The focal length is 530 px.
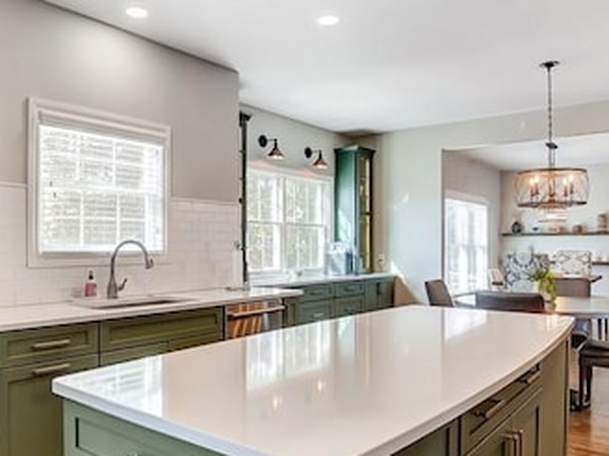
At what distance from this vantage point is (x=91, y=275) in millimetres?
3332

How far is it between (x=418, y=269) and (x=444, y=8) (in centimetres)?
375

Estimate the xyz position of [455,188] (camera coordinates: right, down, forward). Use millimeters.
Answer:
(2211, -578, 8004)

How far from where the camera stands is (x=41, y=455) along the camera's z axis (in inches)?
96.9

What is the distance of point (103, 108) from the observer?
135 inches

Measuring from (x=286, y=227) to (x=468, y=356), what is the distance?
14.1 feet

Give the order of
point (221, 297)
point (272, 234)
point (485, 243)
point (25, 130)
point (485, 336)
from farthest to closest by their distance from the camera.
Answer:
1. point (485, 243)
2. point (272, 234)
3. point (221, 297)
4. point (25, 130)
5. point (485, 336)

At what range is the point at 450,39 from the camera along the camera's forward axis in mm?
3885

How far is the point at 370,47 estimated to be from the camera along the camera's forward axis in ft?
13.2

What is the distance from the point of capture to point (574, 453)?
128 inches

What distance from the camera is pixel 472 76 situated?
474cm

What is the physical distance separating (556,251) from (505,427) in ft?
29.1

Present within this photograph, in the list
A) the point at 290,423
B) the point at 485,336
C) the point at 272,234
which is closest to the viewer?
the point at 290,423

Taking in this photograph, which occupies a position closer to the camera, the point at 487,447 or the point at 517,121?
the point at 487,447

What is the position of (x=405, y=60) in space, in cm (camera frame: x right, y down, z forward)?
(79, -132, 430)

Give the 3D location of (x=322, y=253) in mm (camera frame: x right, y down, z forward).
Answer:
(198, 313, 6481)

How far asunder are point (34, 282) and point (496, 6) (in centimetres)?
323

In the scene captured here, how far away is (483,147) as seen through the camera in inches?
253

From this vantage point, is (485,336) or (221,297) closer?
(485,336)

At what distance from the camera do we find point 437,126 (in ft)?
21.6

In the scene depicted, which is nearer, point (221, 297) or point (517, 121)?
point (221, 297)

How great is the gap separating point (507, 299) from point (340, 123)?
3.16m

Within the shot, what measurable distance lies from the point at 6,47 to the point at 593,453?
4181 mm
